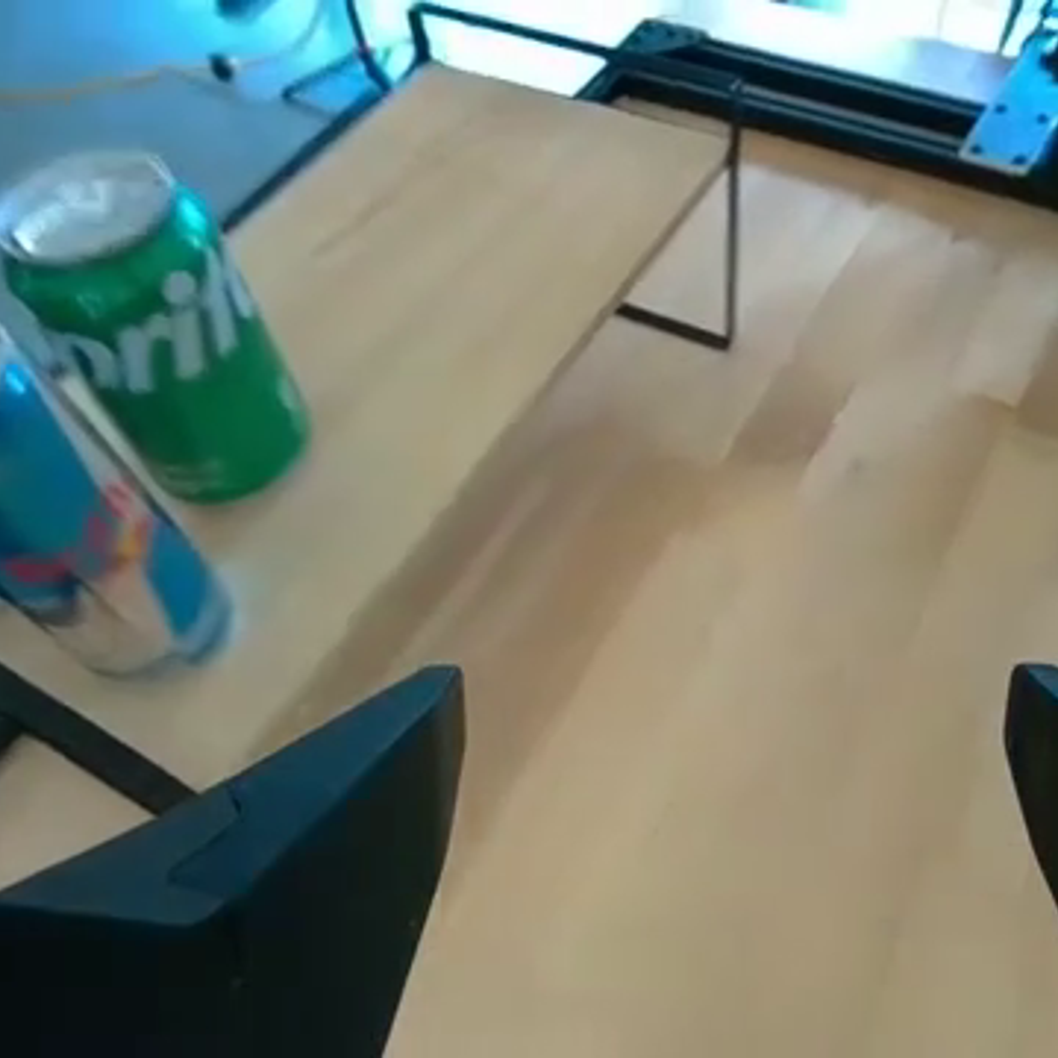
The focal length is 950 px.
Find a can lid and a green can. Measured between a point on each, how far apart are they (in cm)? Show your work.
Can lid: pixel (83, 207), depth ≈ 30.1 cm
Green can: pixel (121, 277), depth ≈ 29.5 cm
Offset across the image ≈ 2.9 cm
Depth offset = 30.1 - 29.5 = 0.6 cm
Distance = √(offset across the image² + depth offset²) = √(2.9² + 0.6²) = 3.0 cm
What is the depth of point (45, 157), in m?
2.25
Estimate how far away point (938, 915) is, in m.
0.41
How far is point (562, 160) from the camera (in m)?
0.49
